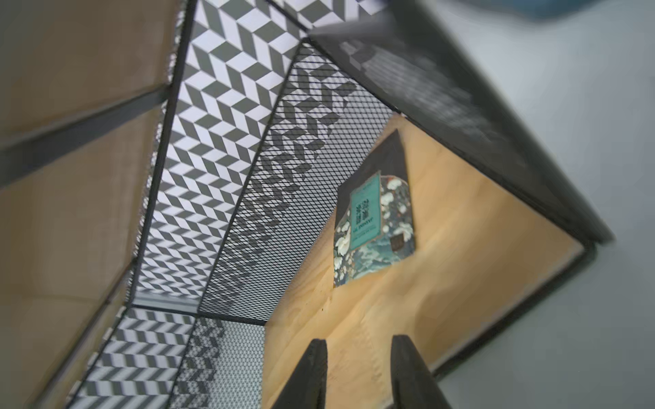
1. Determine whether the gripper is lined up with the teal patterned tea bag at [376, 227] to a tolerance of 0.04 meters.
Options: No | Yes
Yes
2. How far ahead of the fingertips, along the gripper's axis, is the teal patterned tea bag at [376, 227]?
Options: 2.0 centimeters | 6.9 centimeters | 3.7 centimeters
6.9 centimeters
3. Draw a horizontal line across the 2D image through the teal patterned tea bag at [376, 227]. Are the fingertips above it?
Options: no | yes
no
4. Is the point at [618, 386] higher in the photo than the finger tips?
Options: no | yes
no
